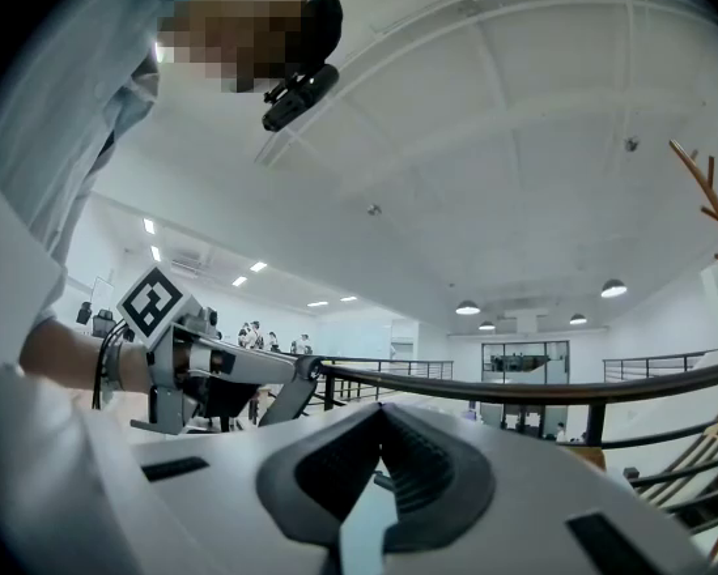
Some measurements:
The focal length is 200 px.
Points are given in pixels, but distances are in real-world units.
The spot at pixel (428,251) and the spot at pixel (385,352) are 300 centimeters apart.
Relative to the camera, the spot at pixel (294,161) sits at a depth of 259 centimeters.
The extra depth of the spot at pixel (442,256) over the spot at pixel (407,175) is 172 centimeters.
The distance between the lens and the spot at pixel (428,251) is 438 centimeters.
Between the spot at pixel (385,352) and the spot at pixel (262,247), the one closer to the camera is the spot at pixel (262,247).
Straight-line distance, the spot at pixel (294,161) to the spot at pixel (245,247): 140 centimeters.
The distance from the spot at pixel (407,175) to the spot at pixel (262,247) is 235 centimeters.
The camera sees the spot at pixel (245,247) at a depth of 251 centimeters.
